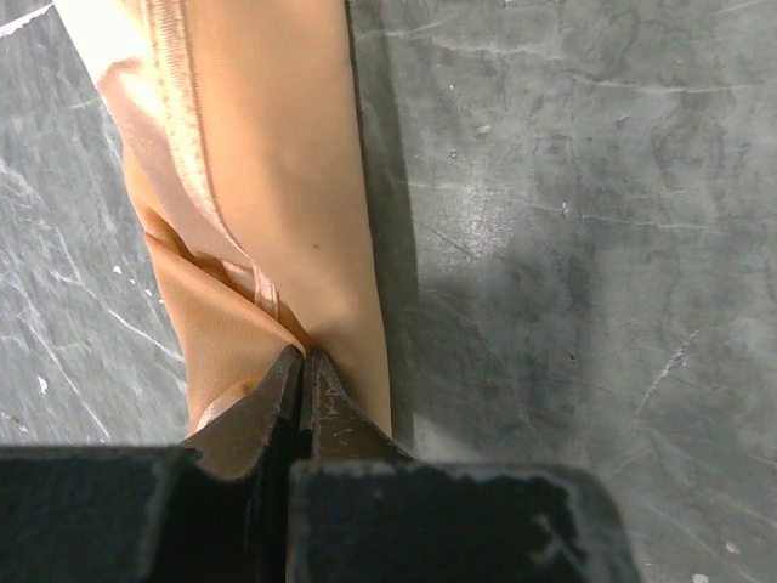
Relative to my fingers, the cloth at (221, 73) is on my left.
The forward distance from the fingertips along the gripper's pointing direction to the cloth at (221, 73) is 0.024 metres.
